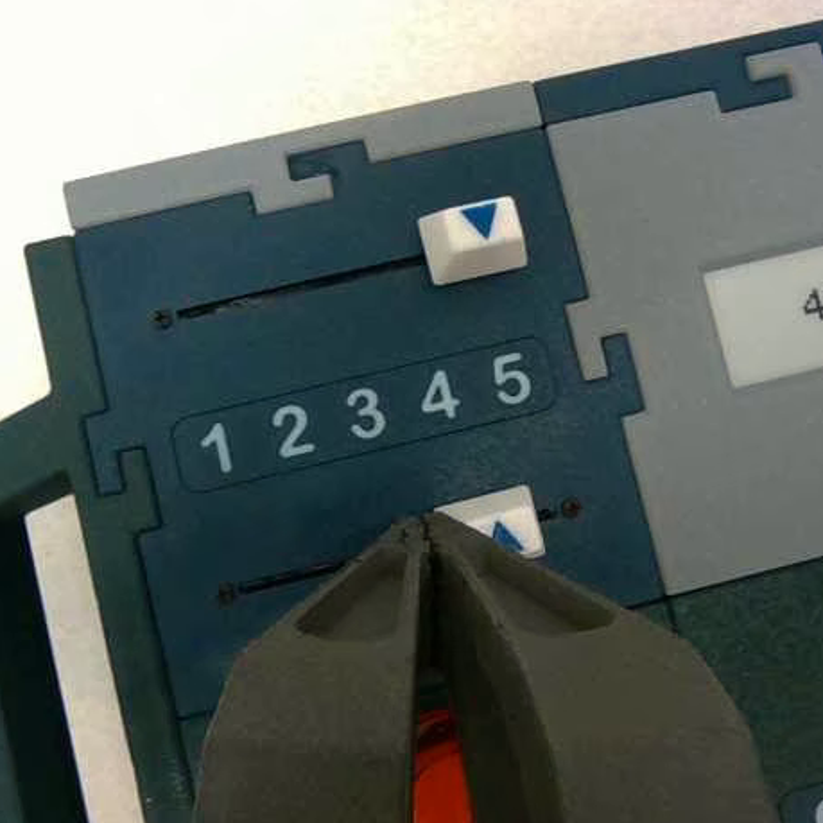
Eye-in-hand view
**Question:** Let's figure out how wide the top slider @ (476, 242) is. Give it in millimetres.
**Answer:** 19 millimetres.

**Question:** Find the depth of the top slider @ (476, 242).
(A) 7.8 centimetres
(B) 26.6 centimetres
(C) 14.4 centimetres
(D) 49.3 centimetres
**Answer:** C

